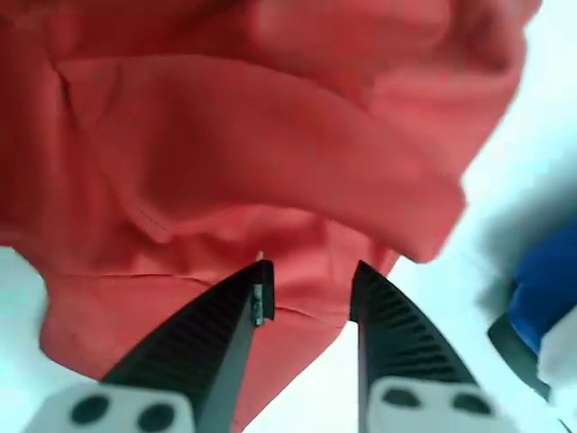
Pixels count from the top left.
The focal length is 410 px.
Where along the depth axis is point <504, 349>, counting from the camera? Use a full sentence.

The distance between the lens and point <504, 349> is 173 millimeters.

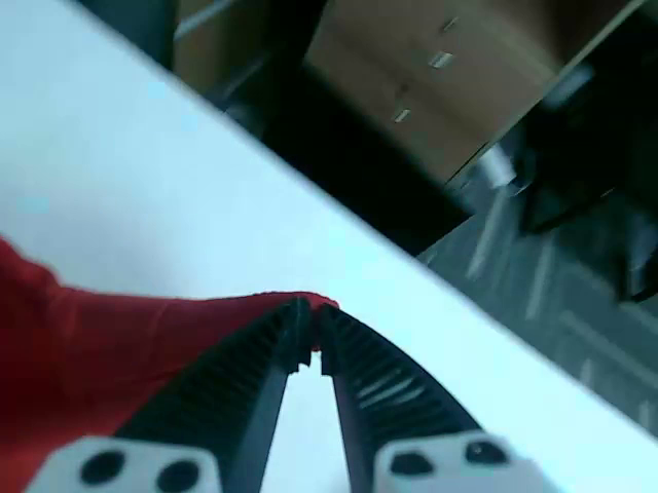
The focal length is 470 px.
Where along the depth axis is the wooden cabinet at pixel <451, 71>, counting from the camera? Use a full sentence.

The distance between the lens and the wooden cabinet at pixel <451, 71> is 1287 millimeters.

